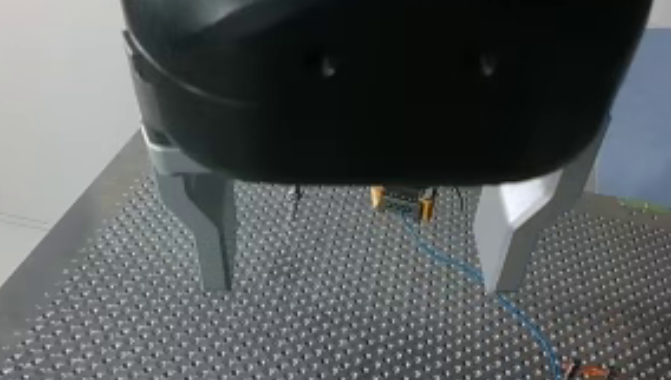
The depth of the spot at pixel (468, 296) is 82 cm.
The estimated depth of the spot at pixel (662, 367) from the camera is 76 cm.
Measured from the camera, the spot at pixel (584, 272) is 89 cm away.
A string stretched from the spot at pixel (272, 324) to the spot at pixel (662, 367) would measure 41 cm.
